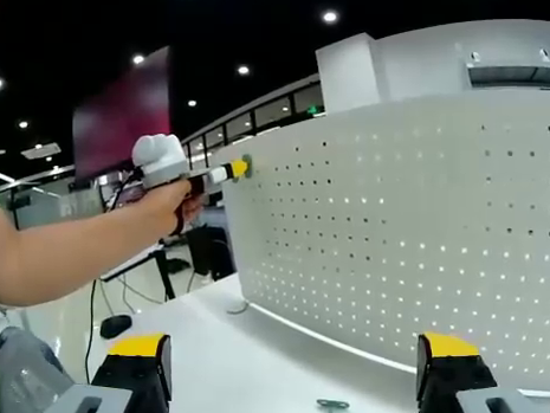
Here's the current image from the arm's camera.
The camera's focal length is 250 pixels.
Depth estimate for the spot at (124, 148), please. Give it in cm. Round it. Don't use digits. seventy-one centimetres
Please estimate how far the spot at (390, 62) lies from the spot at (335, 139). Give it in cm. Round it. Don't use digits. two hundred eighty-one centimetres
Order the spot at (299, 110) and the spot at (198, 156) by distance to the camera: which is closest? the spot at (299, 110)
Please report the distance between the lens and the spot at (335, 139). Give it in cm. Round it. Don't use digits. thirty-one centimetres
Please verify whether the lens is less than 100 centimetres from the spot at (390, 62). no
In this picture, how far from the camera is the spot at (301, 86) (cm)? Round it. Don't use digits. three hundred eighty-three centimetres
